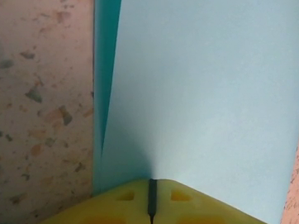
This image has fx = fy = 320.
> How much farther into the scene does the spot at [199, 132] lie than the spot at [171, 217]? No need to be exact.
32 mm.
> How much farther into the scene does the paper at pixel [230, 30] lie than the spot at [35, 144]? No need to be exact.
27 mm.
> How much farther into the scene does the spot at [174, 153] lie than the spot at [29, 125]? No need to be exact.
33 mm.
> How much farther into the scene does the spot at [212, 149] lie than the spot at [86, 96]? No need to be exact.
39 mm.
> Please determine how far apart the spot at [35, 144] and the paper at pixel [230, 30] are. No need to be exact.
That's roughly 64 mm.
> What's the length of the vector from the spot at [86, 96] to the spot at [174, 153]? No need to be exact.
37 mm
